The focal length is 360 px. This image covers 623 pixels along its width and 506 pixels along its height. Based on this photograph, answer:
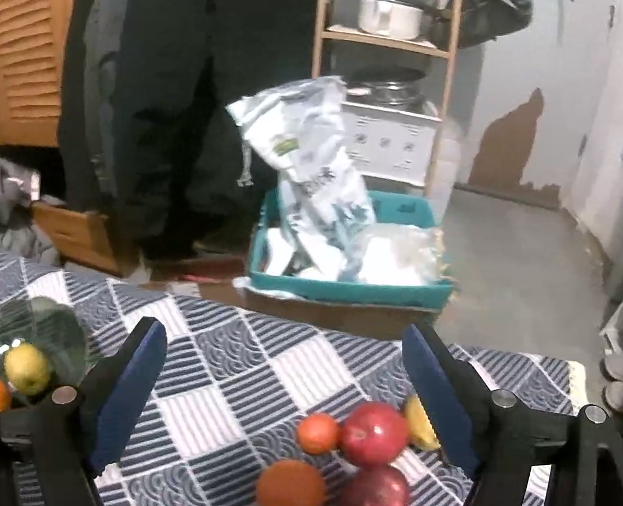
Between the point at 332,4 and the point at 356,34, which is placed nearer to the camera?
the point at 356,34

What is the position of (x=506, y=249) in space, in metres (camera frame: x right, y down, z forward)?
(0.784, -0.002, 1.289)

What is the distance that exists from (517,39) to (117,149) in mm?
1544

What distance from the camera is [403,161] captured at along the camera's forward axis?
756 millimetres

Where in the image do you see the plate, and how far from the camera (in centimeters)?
(61,326), 40.1 centimeters

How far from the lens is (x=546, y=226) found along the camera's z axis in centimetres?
146.4

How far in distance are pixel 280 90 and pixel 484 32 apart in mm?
525

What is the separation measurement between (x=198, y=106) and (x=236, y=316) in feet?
1.249

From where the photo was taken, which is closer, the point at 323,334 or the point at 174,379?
the point at 174,379

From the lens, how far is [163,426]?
331mm

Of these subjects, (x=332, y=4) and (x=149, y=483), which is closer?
(x=149, y=483)

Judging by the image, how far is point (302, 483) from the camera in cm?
27.8

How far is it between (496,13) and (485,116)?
2.988 feet

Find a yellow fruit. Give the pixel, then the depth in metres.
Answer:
(415,427), 0.333 metres

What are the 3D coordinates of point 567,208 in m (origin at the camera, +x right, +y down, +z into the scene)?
(1.356, -0.209, 1.527)

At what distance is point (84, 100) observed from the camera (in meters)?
0.546

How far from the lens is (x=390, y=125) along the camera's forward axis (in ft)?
2.328

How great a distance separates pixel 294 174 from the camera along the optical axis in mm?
569

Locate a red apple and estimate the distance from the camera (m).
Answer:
(374, 433), 0.318 m

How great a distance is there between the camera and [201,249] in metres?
0.958
